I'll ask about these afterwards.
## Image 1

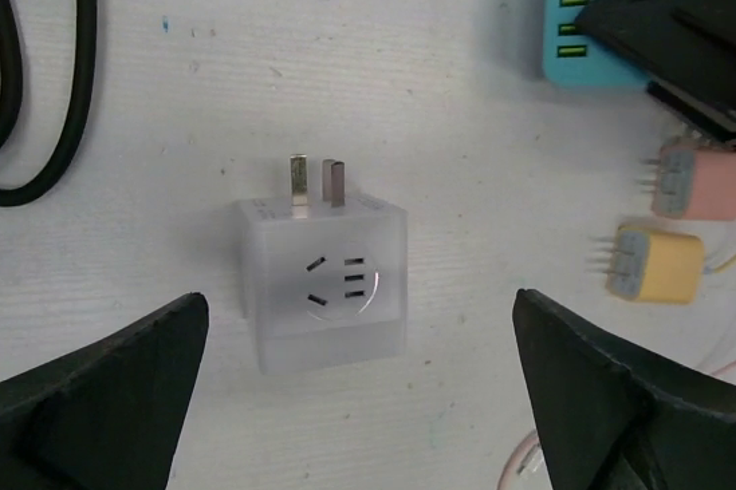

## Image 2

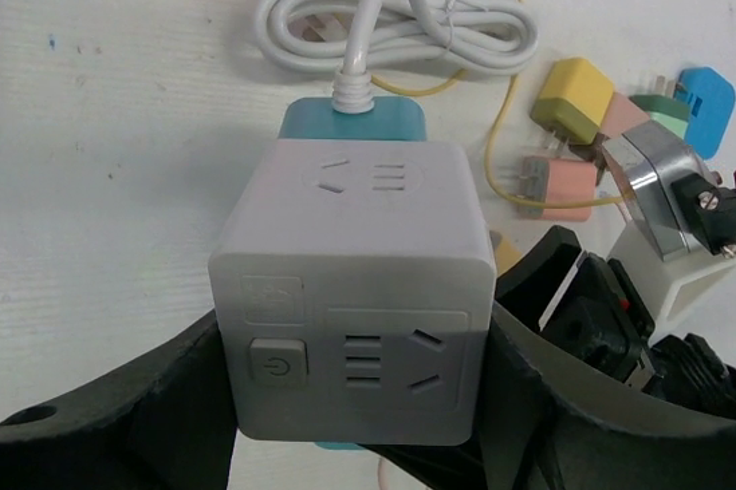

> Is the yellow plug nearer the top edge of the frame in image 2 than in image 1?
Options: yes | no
yes
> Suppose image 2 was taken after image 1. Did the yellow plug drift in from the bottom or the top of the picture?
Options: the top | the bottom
the bottom
